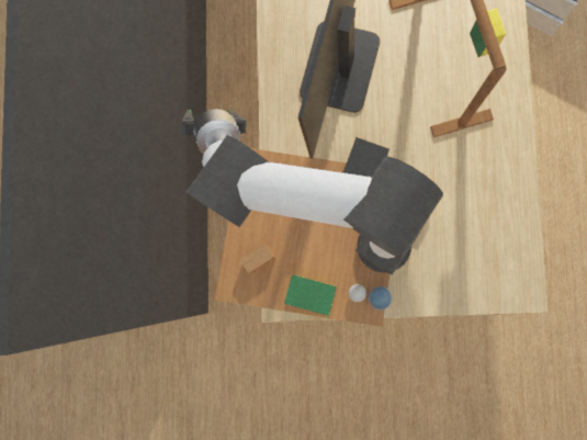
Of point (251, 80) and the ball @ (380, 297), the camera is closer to the ball @ (380, 297).
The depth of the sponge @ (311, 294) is 1.37 m.
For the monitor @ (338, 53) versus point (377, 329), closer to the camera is the monitor @ (338, 53).
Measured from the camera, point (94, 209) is 1.31 m away.
